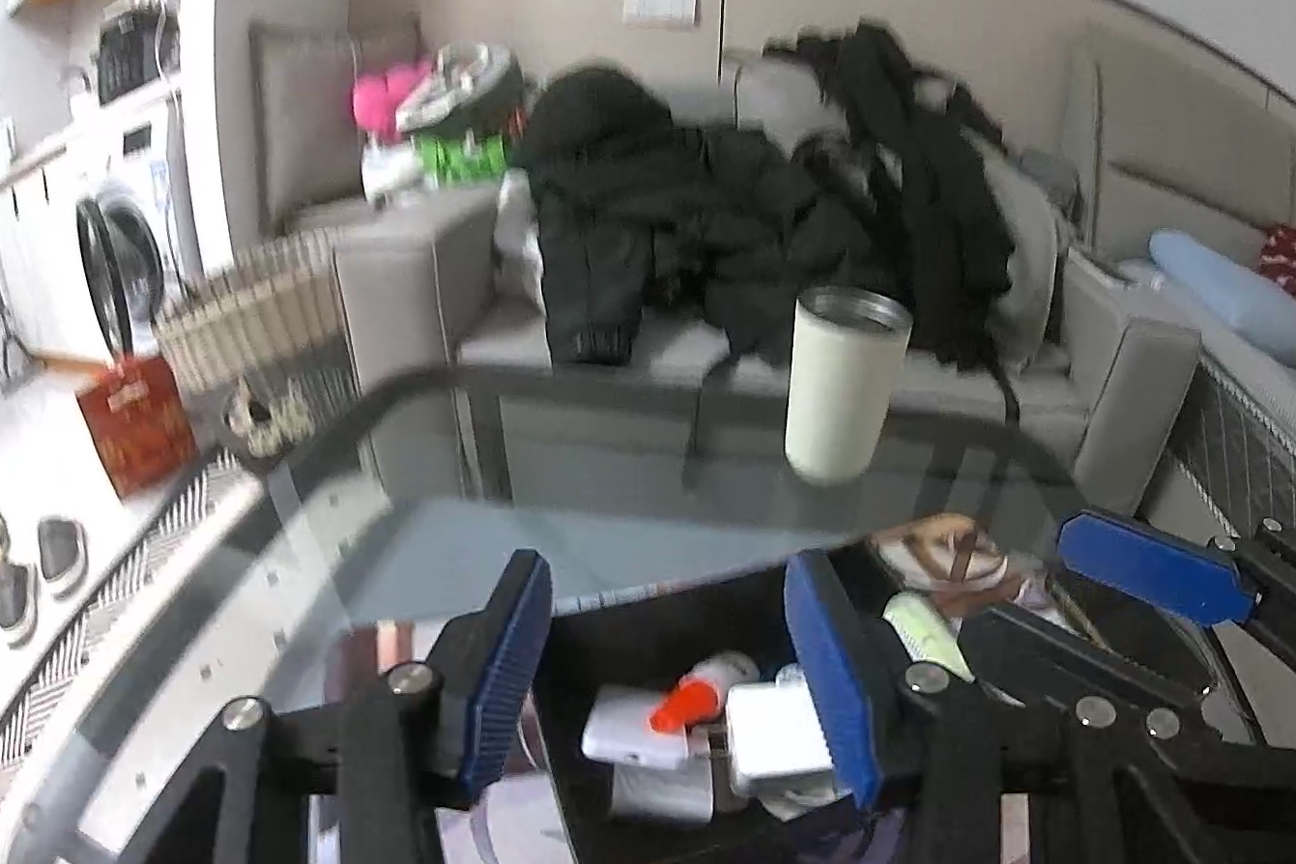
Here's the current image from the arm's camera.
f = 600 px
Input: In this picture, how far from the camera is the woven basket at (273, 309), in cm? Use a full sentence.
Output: The woven basket at (273, 309) appears at a camera distance of 87 centimetres.
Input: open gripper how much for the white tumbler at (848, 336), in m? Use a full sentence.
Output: The white tumbler at (848, 336) is roughly 0.07 metres across.
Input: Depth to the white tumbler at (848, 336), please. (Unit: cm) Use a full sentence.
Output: Relative to the camera, the white tumbler at (848, 336) sits at a depth of 37 centimetres.
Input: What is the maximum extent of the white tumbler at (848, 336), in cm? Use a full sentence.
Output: The span of the white tumbler at (848, 336) along its longest direction is 15 centimetres.
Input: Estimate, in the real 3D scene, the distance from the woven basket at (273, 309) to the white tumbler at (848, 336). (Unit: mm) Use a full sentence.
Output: The straight-line distance between the woven basket at (273, 309) and the white tumbler at (848, 336) is 958 millimetres.
